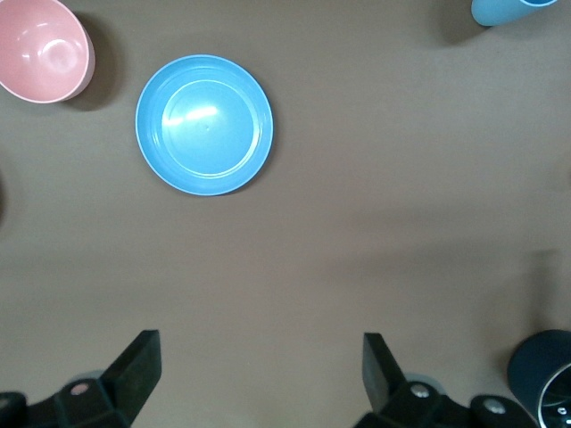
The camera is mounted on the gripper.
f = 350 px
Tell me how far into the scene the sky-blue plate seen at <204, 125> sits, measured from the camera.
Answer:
About 514 millimetres
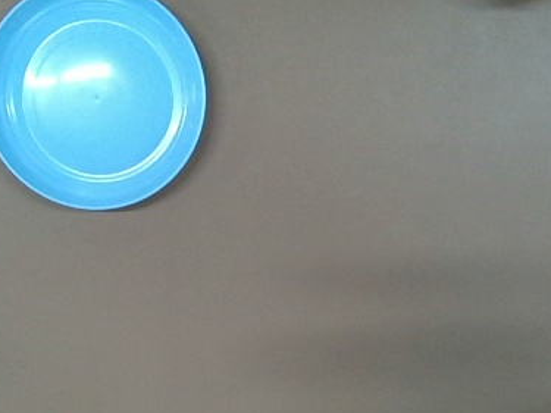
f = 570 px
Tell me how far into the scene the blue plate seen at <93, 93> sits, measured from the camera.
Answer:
About 510 millimetres
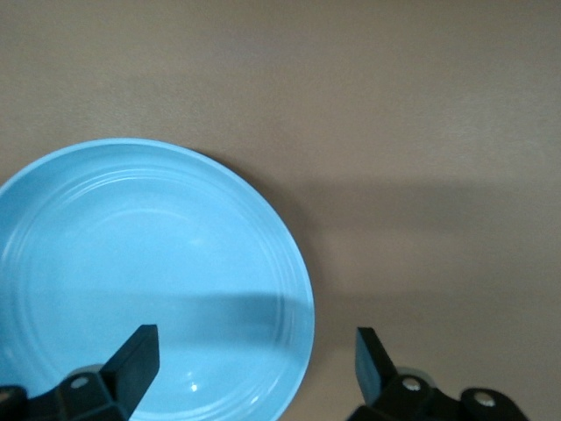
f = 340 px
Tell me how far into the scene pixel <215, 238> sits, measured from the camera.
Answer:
About 197 millimetres
